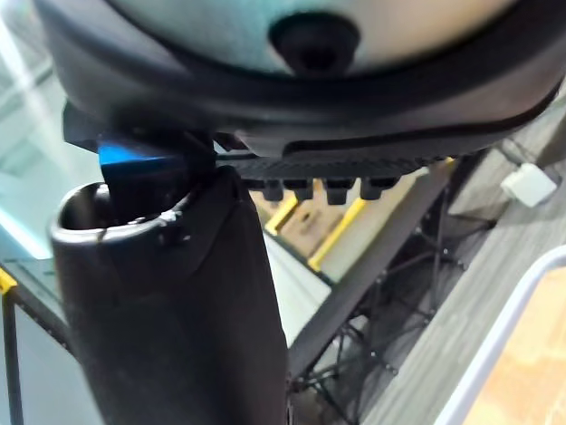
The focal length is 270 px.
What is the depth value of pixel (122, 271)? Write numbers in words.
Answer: five centimetres
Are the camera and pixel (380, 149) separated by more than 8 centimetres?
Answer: nope
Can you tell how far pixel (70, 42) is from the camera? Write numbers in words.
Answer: five centimetres
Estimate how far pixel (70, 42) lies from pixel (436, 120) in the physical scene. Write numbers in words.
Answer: seven centimetres
